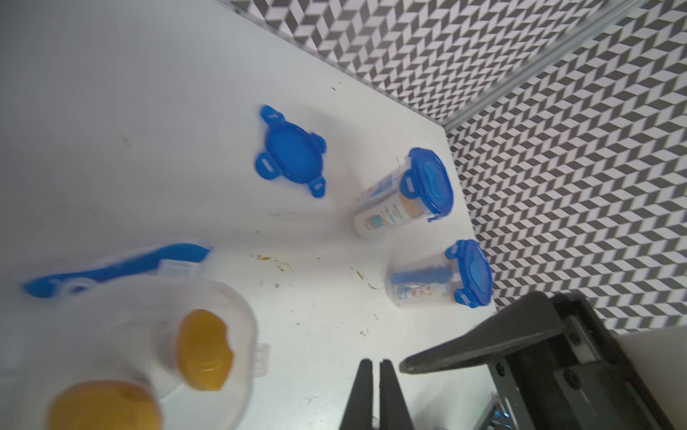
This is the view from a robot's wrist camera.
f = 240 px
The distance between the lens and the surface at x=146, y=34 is 266 mm.
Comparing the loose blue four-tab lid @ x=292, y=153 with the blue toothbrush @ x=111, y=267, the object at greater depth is the loose blue four-tab lid.
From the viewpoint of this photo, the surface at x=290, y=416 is 257 mm away.
